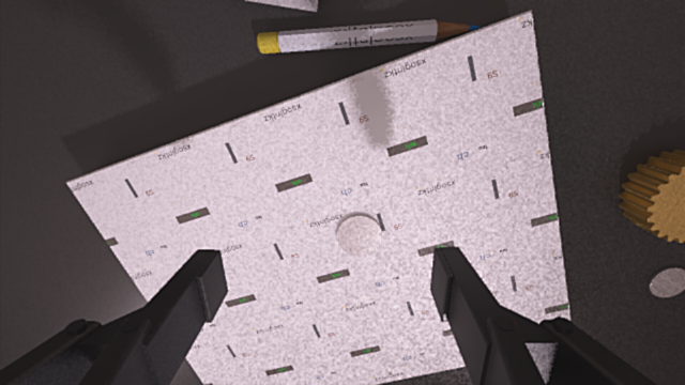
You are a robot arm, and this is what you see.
How far away from the viewer does the coin at (x=359, y=234) sit?
=> 17.6 cm
Give me the depth of the gear at (x=657, y=196).
=> 16.6 cm
what is distance of pixel (x=485, y=121) to the camera
=> 15.3 cm
Depth to the pencil at (x=359, y=35), please.
=> 15.5 cm
Tell me how far into the scene pixel (x=429, y=249) sits, measured from the camera.
=> 18.0 cm
What depth does the camera see the box at (x=334, y=162) at?
=> 16.4 cm
How far is the box at (x=334, y=162) away from the gear at (x=657, y=196)?
=> 17.0 cm
